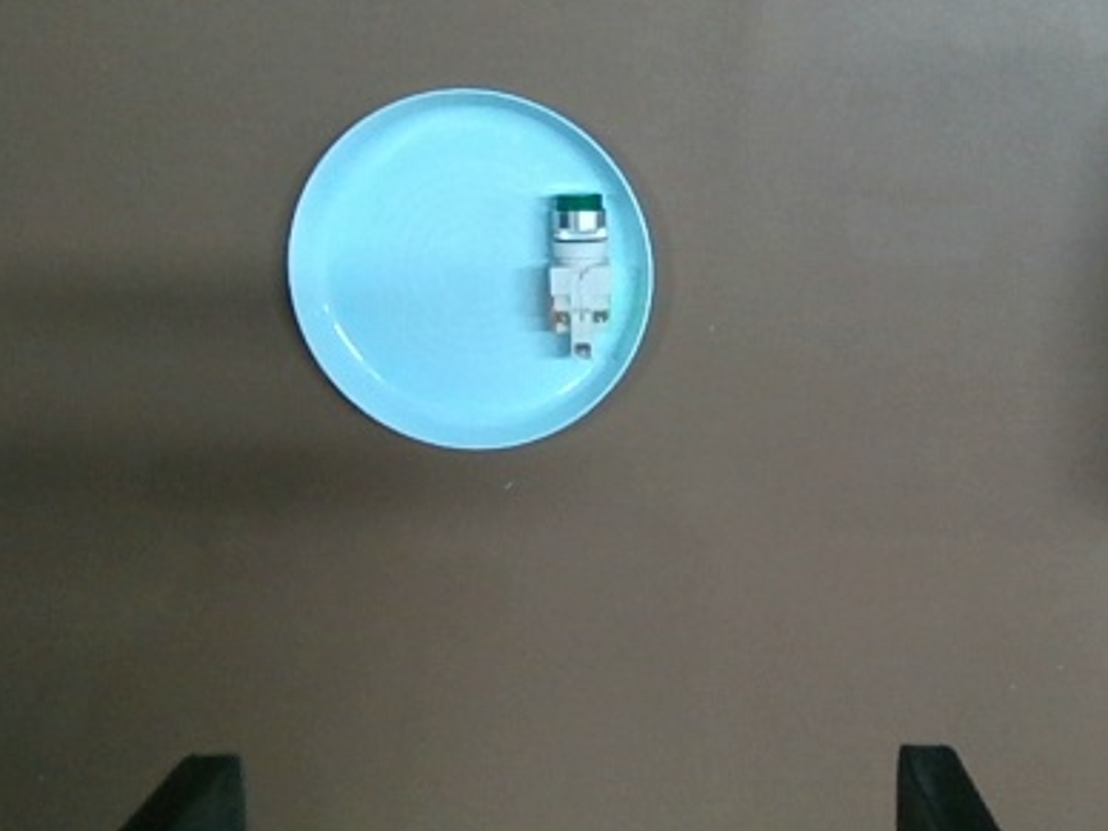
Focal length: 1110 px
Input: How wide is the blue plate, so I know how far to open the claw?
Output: around 18.6 centimeters
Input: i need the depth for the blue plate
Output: around 57.4 centimeters
